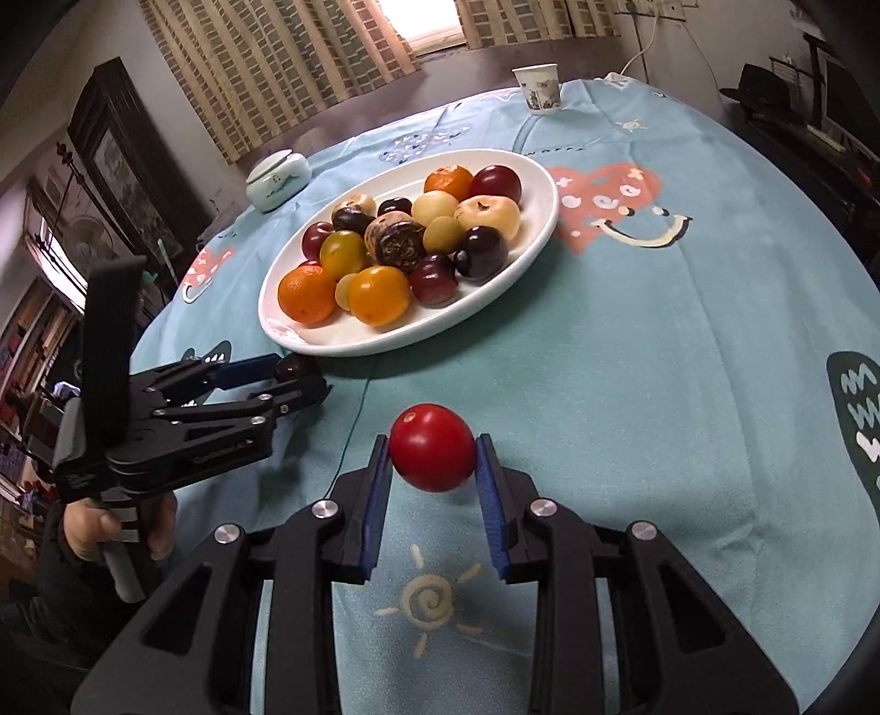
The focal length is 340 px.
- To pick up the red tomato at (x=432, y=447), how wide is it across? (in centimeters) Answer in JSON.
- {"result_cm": 2.9}
